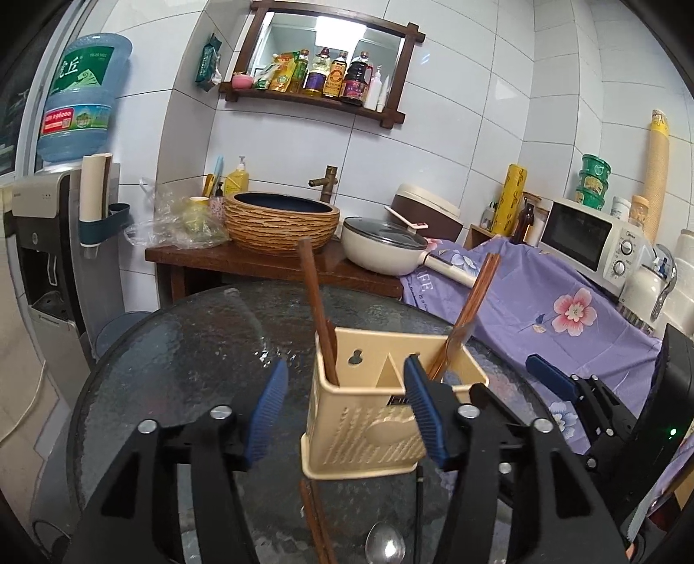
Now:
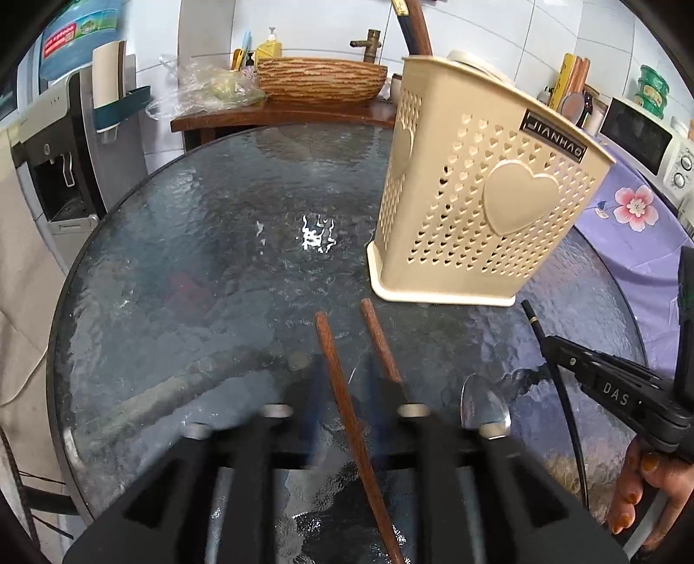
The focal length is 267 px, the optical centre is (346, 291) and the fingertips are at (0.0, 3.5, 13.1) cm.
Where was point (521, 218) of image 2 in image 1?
[399, 437]
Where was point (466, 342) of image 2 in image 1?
[370, 502]
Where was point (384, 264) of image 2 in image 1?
[310, 456]
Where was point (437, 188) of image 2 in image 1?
[332, 438]
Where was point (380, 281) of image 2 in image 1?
[308, 467]
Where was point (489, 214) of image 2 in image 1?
[374, 440]
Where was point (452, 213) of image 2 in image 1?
[346, 444]
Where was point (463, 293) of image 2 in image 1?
[367, 471]
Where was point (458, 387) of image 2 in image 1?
[365, 534]
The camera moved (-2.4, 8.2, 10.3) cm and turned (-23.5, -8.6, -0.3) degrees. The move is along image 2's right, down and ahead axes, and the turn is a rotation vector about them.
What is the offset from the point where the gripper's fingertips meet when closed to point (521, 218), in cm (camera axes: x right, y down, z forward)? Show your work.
Same point in image 1: (399, 437)
Lens distortion: too large to triangulate
Depth ≈ 12.9 cm
Right of the camera ≈ 10.4 cm
Down from the camera ≈ -4.4 cm
Offset = (right, down, depth) - fingertips = (10.4, -4.4, 12.9) - (0.0, 3.5, 13.1) = (10.4, -7.9, -0.2) cm
Between the fingers? no
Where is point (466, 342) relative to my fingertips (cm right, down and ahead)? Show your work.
Same point in image 1: (370, 502)
Lens distortion: too large to triangulate
Depth ≈ 17.5 cm
Right of the camera ≈ 8.6 cm
Down from the camera ≈ 3.6 cm
Offset = (right, down, depth) - fingertips = (8.6, 3.6, 17.5) - (0.0, 3.5, 13.1) = (8.6, 0.1, 4.4) cm
Between the fingers? no
